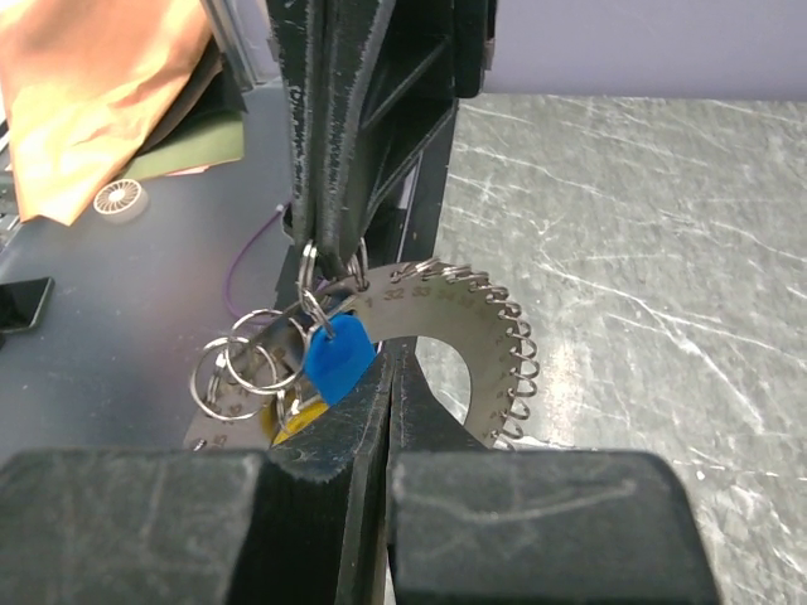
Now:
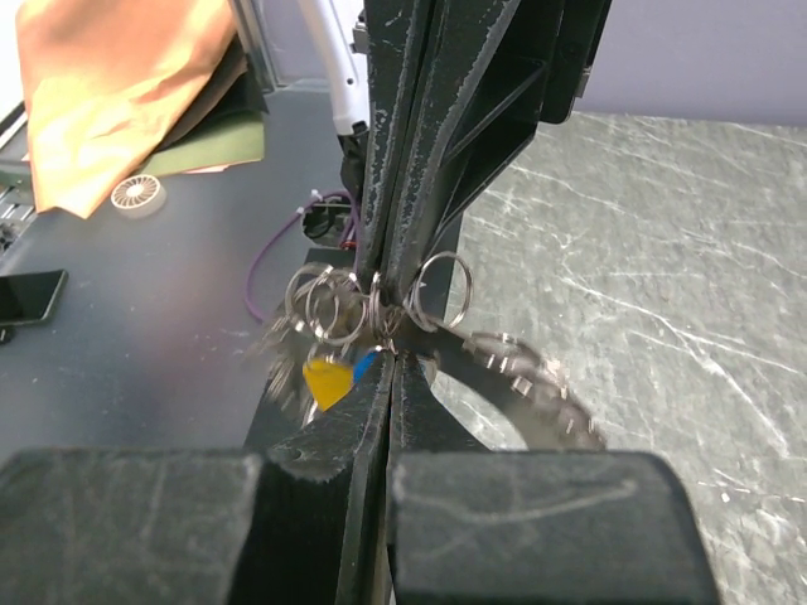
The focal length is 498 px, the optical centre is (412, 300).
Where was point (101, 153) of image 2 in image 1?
[82, 159]
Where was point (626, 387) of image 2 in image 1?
[602, 370]
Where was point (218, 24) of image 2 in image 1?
[194, 24]
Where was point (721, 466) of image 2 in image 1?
[697, 445]
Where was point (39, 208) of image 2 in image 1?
[23, 217]
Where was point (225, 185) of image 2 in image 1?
[206, 186]
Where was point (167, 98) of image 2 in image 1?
[146, 101]
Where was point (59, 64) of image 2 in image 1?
[37, 72]
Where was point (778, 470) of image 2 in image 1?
[753, 446]
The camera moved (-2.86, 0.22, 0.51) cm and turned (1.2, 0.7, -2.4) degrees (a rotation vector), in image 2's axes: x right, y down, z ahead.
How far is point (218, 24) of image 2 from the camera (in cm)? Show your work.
Same point in image 1: (194, 24)
Lens distortion: small
Without the rotation = (194, 24) rotated by (-1.2, -0.7, 2.4) degrees = (201, 27)
Parallax in x = 201 - 218 = -17 px
Pixels from centre = 201 - 412 = -211 px
Depth = (focal length * move right - pixels from centre * move ahead) / parallax = (498 * (-2.86) - (-211) * 0.51) / (-17) = (-1424.28 - (-107.61)) / (-17) = -1316.67 / (-17) = 77.5 cm
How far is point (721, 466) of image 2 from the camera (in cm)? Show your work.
Same point in image 1: (697, 445)
Lens distortion: small
Without the rotation = (697, 445) rotated by (-1.2, -0.7, 2.4) degrees = (684, 467)
Parallax in x = 684 - 721 = -37 px
Pixels from centre = 684 - 412 = 272 px
Depth = (focal length * move right - pixels from centre * move ahead) / parallax = (498 * (-2.86) - 272 * 0.51) / (-37) = (-1424.28 - 138.72) / (-37) = -1563 / (-37) = 42.2 cm
